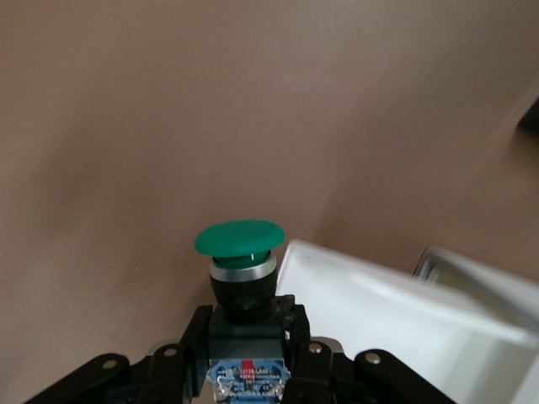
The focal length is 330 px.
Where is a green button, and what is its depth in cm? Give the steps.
Position in the image: (238, 239)
Edges: (194, 244), (284, 233)
Apparent size = √((284 − 194)² + (244 − 233)²) = 91 px
True size ≈ 3.8 cm
Distance from the camera = focal length × true size ÷ apparent size = 330 × 3.8 ÷ 91 = 13.8 cm
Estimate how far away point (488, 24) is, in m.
0.28
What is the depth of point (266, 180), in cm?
31.6
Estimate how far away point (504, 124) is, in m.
0.29
